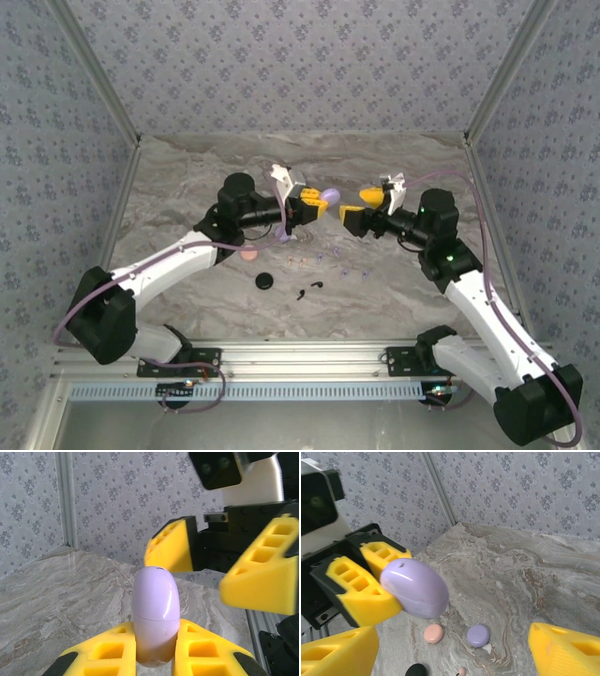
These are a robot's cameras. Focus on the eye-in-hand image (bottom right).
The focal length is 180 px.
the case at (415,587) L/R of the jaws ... Left.
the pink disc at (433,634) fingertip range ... 36.8 centimeters.
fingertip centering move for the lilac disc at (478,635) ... Right: 5.9 centimeters, then down: 23.2 centimeters.
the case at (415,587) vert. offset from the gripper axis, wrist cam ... Up: 1.4 centimeters.
